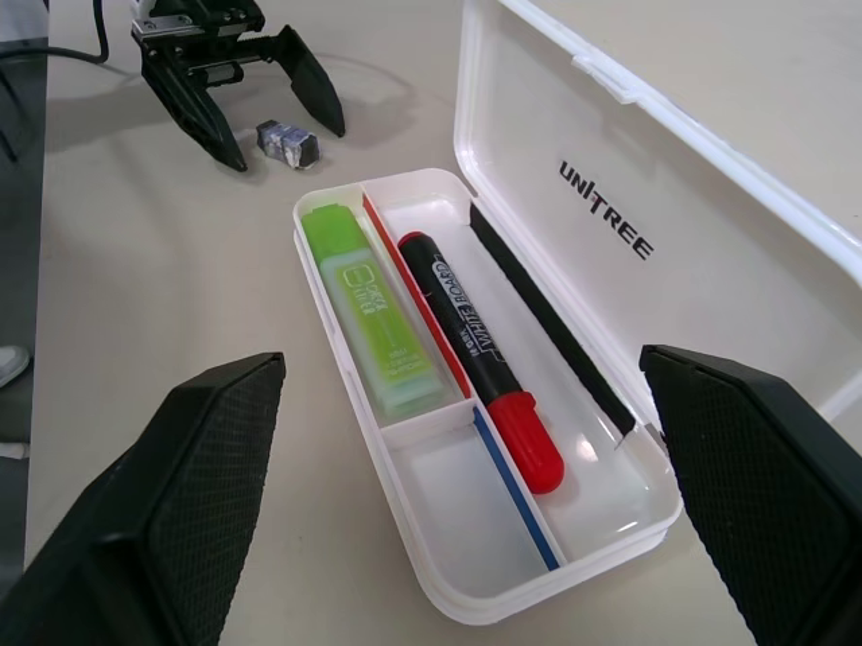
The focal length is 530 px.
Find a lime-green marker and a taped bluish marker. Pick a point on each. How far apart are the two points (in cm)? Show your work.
Lime-green marker: at (402, 380), depth ≈ 19.2 cm
Taped bluish marker: at (482, 429), depth ≈ 18.8 cm
Gap in the image plane ≈ 3.3 cm
Depth gap = 19.2 - 18.8 = 0.4 cm
Straight-line distance = √(gap in the image plane² + depth gap²) = √(3.3² + 0.4²) = 3.3 cm
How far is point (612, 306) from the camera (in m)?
0.186
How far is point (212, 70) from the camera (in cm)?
31.4
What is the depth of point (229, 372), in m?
0.082
